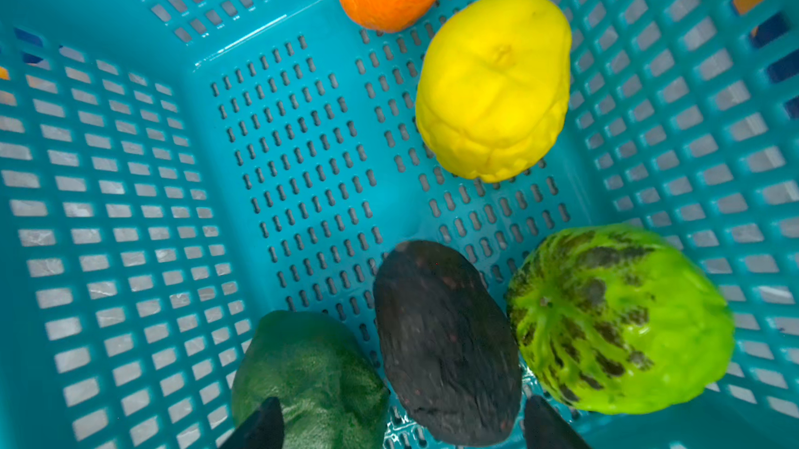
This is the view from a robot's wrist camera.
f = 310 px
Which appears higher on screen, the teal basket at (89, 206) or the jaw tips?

the teal basket at (89, 206)

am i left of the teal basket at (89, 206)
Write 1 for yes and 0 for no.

0

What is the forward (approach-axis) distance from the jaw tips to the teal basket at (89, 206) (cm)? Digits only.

5.7

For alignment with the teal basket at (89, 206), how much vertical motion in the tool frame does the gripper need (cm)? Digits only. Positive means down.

-4.0

